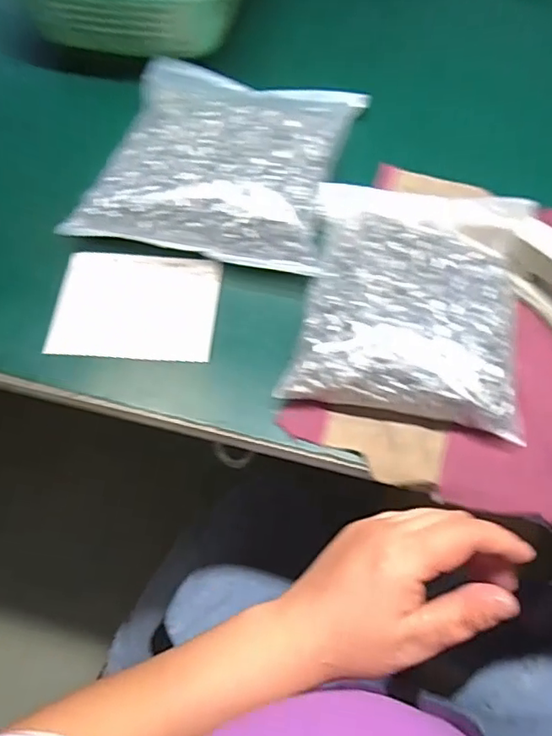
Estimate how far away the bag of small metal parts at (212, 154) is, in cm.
45.4
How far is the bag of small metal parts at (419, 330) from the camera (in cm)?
39.5
